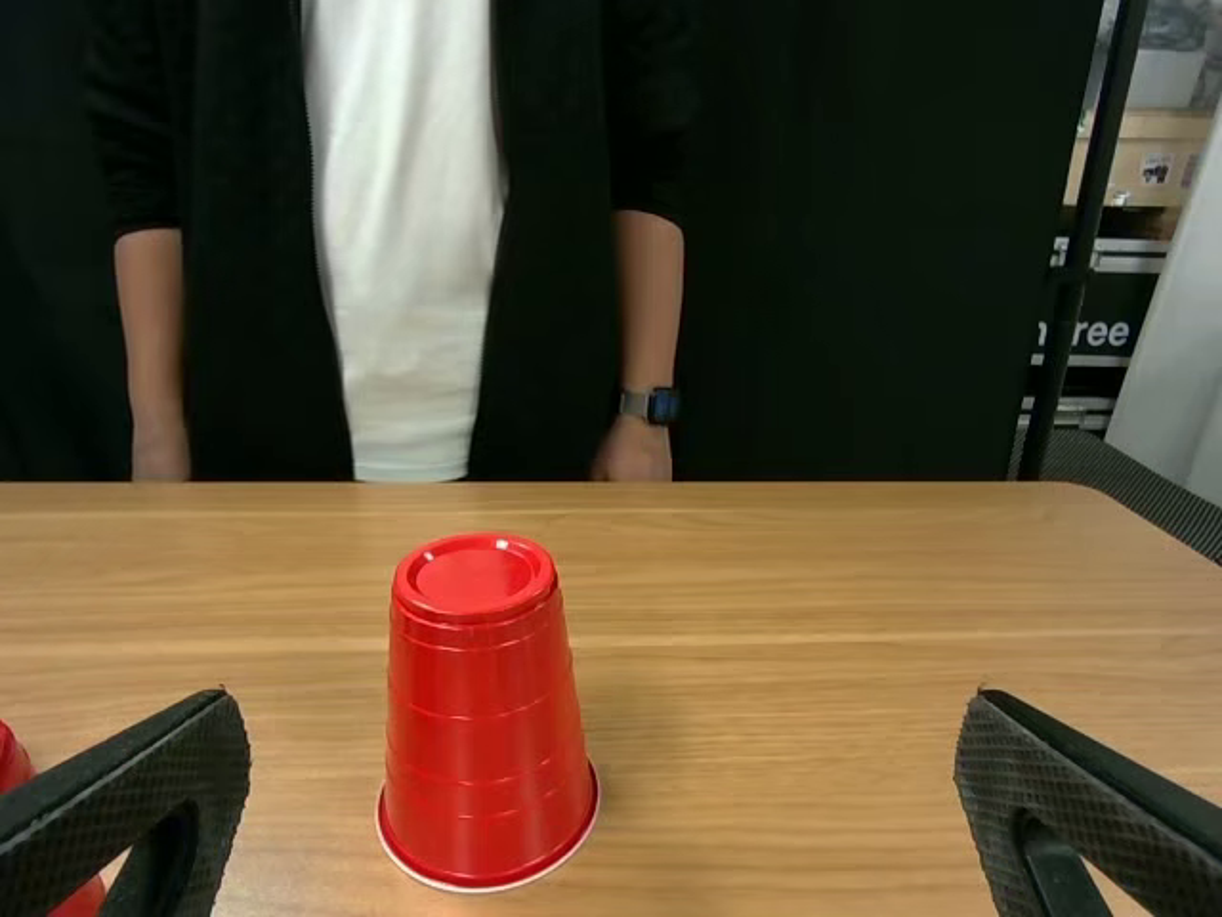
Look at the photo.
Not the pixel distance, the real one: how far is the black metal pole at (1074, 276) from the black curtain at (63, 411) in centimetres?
Approx. 126cm
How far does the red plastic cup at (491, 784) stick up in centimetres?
Approx. 11cm
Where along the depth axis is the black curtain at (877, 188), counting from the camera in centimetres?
Approx. 89cm
